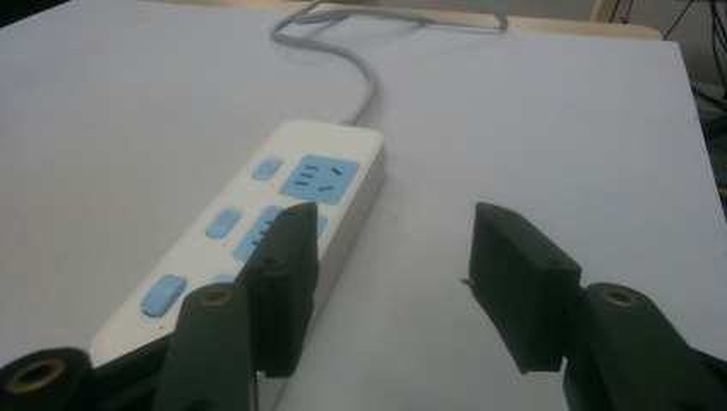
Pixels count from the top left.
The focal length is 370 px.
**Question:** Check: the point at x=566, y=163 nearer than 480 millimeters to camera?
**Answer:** Yes.

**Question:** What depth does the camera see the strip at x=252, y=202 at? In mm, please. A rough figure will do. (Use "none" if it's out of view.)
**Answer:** 188 millimeters.

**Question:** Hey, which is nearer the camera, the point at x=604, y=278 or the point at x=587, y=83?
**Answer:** The point at x=604, y=278.

